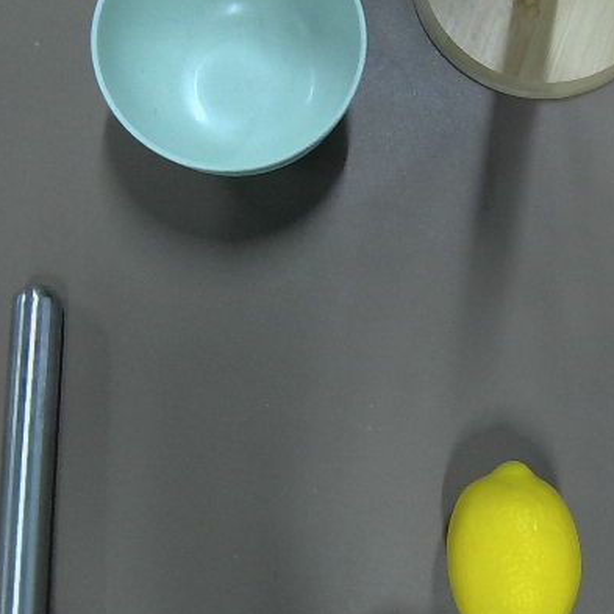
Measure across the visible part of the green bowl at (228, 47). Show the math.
Real span ≈ 13.1 cm
Edge pixels: (92, 60), (364, 60)
Apparent span = 364 − 92 = 272 px
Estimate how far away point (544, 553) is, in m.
0.326
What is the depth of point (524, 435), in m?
0.394
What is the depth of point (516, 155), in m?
0.410
